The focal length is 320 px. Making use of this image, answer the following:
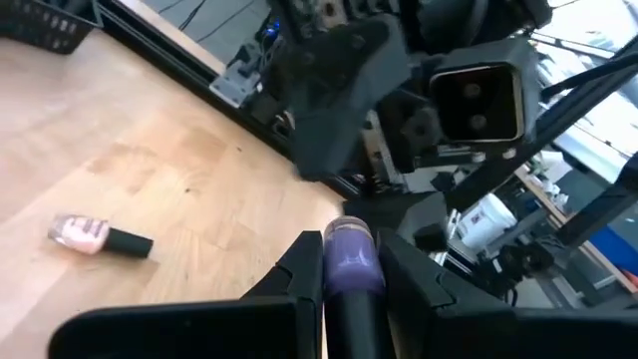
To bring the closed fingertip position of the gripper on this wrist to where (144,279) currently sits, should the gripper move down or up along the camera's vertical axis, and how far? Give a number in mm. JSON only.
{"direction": "down", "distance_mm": 52}

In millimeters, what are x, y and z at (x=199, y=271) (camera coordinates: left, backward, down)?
(103, -273, 75)

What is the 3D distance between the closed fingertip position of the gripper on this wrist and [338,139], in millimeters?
35

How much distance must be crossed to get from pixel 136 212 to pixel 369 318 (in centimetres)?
25.7

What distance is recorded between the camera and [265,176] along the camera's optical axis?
0.443m

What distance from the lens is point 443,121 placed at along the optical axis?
0.182 m

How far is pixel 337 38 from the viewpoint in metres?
0.139

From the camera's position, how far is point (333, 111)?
0.123 meters

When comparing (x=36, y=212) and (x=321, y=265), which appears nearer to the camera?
(x=321, y=265)

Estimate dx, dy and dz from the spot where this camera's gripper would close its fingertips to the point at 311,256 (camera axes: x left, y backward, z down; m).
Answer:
(0.013, 0.028, 0.000)

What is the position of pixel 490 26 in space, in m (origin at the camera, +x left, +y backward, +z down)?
(-0.105, -0.198, -0.097)

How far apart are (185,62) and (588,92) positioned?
588mm

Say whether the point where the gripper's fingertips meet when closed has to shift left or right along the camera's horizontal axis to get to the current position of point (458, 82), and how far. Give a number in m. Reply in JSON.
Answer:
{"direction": "right", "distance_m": 0.061}

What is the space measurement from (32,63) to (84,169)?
13.8cm

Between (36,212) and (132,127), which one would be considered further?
(132,127)

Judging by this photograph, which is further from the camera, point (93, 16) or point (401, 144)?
point (93, 16)

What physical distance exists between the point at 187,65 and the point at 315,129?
435 millimetres

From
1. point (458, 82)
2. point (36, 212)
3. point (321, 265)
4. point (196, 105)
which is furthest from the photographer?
point (196, 105)

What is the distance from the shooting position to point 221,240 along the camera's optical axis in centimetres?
31.3

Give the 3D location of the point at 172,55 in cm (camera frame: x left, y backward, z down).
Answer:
(21.7, -46.8, -18.6)

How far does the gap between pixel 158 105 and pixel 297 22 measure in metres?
0.297

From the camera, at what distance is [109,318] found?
0.036 m

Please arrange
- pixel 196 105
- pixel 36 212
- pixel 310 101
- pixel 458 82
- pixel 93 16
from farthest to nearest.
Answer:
pixel 196 105 → pixel 93 16 → pixel 36 212 → pixel 458 82 → pixel 310 101

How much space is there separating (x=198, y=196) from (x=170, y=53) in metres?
0.266

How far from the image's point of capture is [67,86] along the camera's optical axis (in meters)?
0.317

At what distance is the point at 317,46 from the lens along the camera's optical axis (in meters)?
0.143

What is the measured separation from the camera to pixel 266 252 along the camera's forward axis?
1.122 ft
